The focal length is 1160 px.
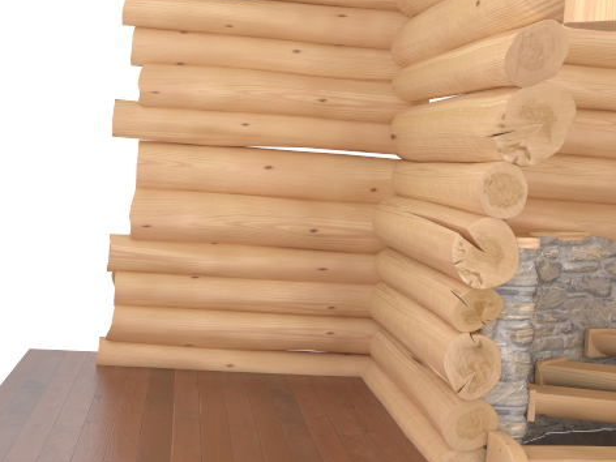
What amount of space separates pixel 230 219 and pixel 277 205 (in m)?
0.44

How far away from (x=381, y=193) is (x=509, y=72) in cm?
385

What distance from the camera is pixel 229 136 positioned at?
1018 cm

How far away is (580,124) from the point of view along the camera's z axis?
8515 mm

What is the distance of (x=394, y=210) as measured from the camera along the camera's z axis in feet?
30.5

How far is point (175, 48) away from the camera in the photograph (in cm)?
1001

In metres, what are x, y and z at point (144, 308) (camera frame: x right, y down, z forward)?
(-1.43, 0.68, 10.21)

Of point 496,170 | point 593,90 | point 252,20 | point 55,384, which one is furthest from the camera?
point 252,20

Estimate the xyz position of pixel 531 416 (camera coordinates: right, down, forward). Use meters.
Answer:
(1.47, 1.22, 7.57)

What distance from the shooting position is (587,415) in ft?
25.0

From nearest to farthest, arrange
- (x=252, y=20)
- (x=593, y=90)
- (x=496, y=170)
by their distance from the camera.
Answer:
(x=496, y=170) → (x=593, y=90) → (x=252, y=20)

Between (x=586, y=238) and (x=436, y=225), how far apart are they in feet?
4.82

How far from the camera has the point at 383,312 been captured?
381 inches

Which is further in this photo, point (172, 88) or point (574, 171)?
point (172, 88)

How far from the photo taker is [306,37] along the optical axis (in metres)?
10.1

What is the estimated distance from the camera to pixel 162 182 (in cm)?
1015

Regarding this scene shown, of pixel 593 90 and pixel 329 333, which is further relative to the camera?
pixel 329 333

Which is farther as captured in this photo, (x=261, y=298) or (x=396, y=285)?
(x=261, y=298)

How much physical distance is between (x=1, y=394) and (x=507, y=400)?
3.81 m

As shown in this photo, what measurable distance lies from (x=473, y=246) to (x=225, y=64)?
12.2 ft

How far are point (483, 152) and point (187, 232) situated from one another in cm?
355

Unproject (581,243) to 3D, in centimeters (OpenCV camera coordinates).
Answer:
(205, 9, 858)

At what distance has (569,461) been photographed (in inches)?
276
